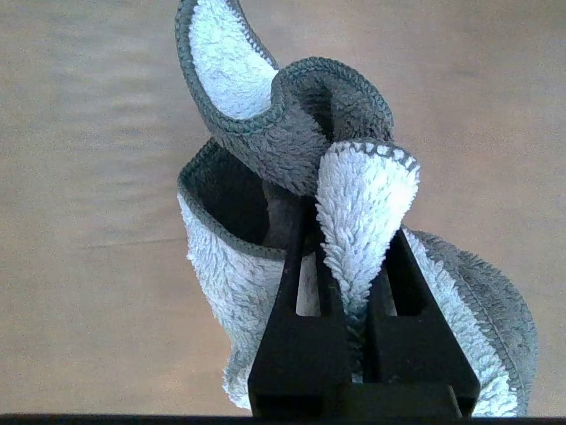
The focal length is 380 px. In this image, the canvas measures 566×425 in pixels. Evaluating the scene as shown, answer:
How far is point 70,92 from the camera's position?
220 millimetres

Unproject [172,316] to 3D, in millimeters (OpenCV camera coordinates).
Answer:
(-69, 65, 245)

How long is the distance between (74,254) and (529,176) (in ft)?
1.009

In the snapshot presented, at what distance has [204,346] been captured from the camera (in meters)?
0.251

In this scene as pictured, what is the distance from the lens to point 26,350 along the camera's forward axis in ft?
0.769

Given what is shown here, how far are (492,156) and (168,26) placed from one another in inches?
8.98

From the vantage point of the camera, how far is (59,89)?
0.219m

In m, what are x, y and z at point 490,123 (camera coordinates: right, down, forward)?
(0.144, -0.062, 0.257)

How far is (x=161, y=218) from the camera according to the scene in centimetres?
23.6

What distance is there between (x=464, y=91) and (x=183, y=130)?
18.5 centimetres

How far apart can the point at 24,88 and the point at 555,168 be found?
13.62 inches

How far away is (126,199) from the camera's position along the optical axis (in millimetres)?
232

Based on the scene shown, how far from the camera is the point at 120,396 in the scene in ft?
0.807

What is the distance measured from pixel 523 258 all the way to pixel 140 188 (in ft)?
0.895

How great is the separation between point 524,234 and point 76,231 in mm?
302

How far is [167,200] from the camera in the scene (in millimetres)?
235

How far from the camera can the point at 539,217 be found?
27.2cm

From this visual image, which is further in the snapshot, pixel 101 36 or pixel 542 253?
pixel 542 253

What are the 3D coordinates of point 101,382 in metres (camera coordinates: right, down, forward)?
(-0.112, 0.105, 0.243)
